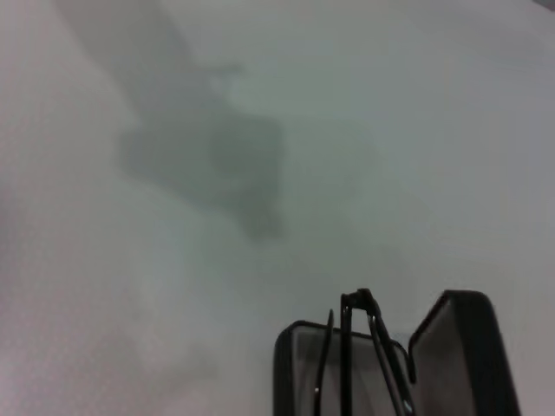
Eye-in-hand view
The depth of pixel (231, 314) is 251 millimeters.
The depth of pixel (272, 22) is 382 millimeters.
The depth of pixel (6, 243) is 225 millimeters.
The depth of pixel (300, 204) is 303 millimeters.
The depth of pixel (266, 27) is 376 millimeters.
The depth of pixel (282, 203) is 298 millimeters.
